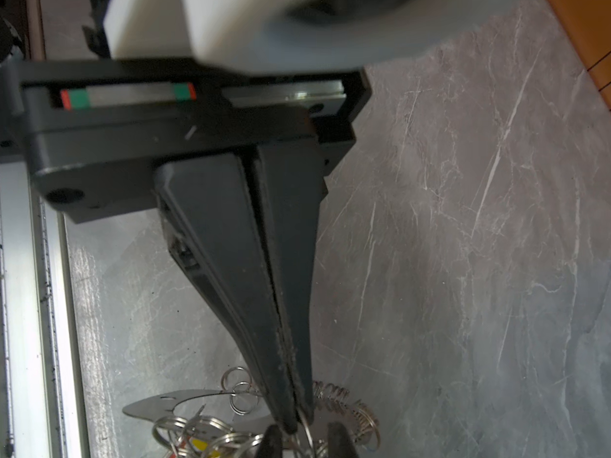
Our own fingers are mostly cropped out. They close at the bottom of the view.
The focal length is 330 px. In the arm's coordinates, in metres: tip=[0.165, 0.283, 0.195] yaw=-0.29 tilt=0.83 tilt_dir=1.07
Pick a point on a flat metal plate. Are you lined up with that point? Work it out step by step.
Flat metal plate: pixel (161, 405)
Spot straight below the gripper: (249, 400)
Gap right in the image ~ -0.065 m
Gap up in the image ~ -0.003 m
Image right, in the arm's axes = (cos(yaw), sin(yaw)) = (cos(-0.29), sin(-0.29)) = (0.958, -0.286)
Image up, in the arm's axes = (-sin(yaw), cos(yaw)) = (0.286, 0.958)
Move = gap right * image right + gap up * image up = -0.065 * (0.958, -0.286) + (-0.003) * (0.286, 0.958) = (-0.063, 0.016) m
New position = tip + move = (0.165, 0.283) + (-0.063, 0.016) = (0.102, 0.299) m
Length of the move = sqrt((-0.063)**2 + 0.016**2) = 0.065 m
Lined up (within 0.02 m)? 0.065 >= 0.02, so no
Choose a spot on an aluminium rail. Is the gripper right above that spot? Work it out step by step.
Aluminium rail: pixel (14, 324)
Spot straight below the gripper: (249, 400)
Gap right in the image ~ -0.175 m
Gap up in the image ~ 0.050 m
Image right, in the arm's axes = (cos(yaw), sin(yaw)) = (cos(-0.29), sin(-0.29)) = (0.958, -0.286)
Image up, in the arm's axes = (-sin(yaw), cos(yaw)) = (0.286, 0.958)
Move = gap right * image right + gap up * image up = -0.175 * (0.958, -0.286) + 0.050 * (0.286, 0.958) = (-0.153, 0.098) m
New position = tip + move = (0.165, 0.283) + (-0.153, 0.098) = (0.012, 0.381) m
Length of the move = sqrt((-0.153)**2 + 0.098**2) = 0.182 m
Lined up (within 0.02 m)? 0.182 >= 0.02, so no
